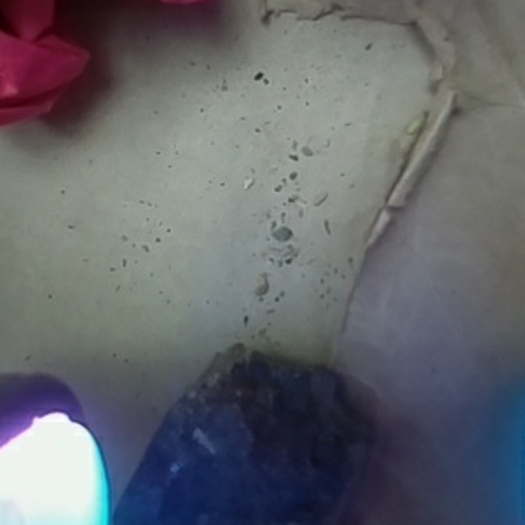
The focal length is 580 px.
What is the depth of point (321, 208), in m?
0.094
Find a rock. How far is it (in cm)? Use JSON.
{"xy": [229, 513], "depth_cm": 7.4}
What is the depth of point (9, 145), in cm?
9.8
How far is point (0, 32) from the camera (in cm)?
7.6
